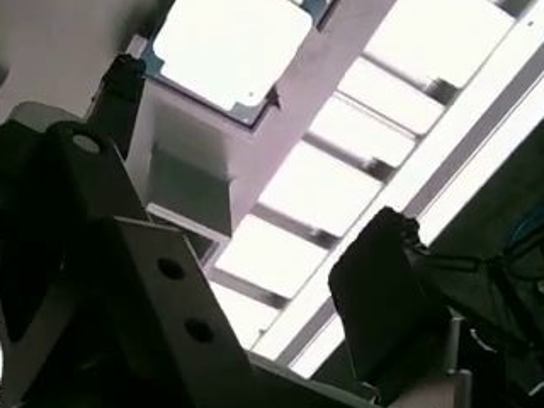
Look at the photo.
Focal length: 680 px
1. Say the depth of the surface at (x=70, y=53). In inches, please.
About 9.3 inches.
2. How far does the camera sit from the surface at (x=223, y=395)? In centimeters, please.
About 7.2 centimeters from the camera.
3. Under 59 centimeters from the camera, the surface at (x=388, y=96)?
Yes
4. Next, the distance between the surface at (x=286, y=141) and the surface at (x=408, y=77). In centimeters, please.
About 5.2 centimeters.
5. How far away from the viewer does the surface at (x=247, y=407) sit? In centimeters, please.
The camera is 7.2 centimeters from the surface at (x=247, y=407).
